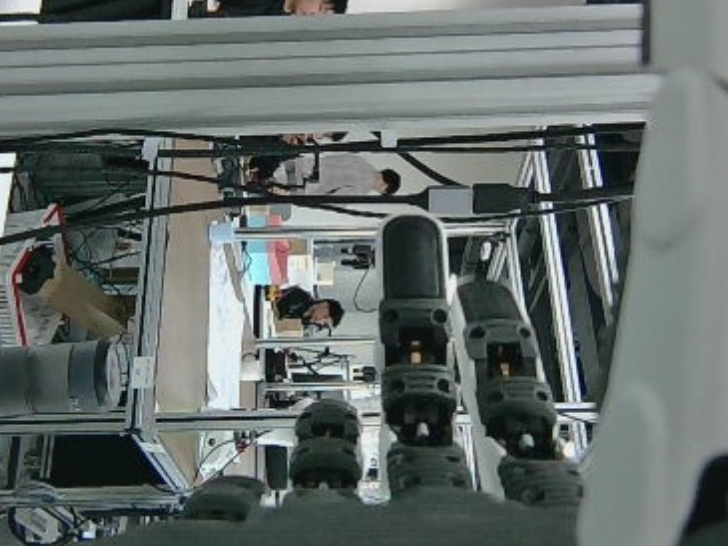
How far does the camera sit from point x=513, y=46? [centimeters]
~49.2 cm.

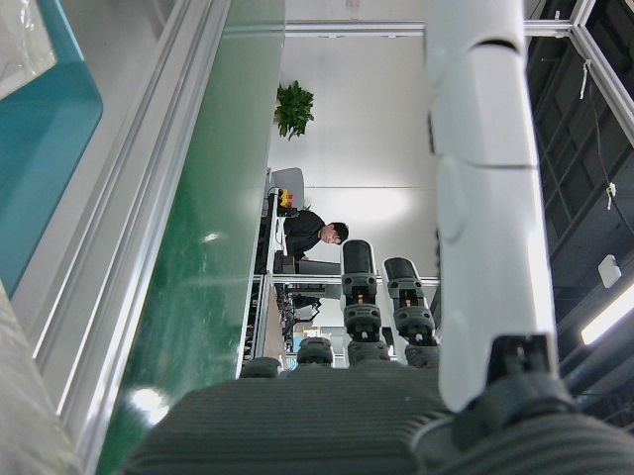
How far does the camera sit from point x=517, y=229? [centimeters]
~8.2 cm.

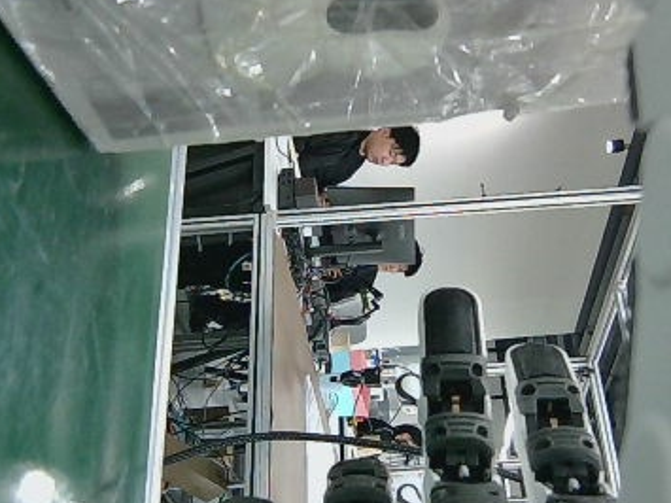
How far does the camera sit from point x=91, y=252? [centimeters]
~24.9 cm.

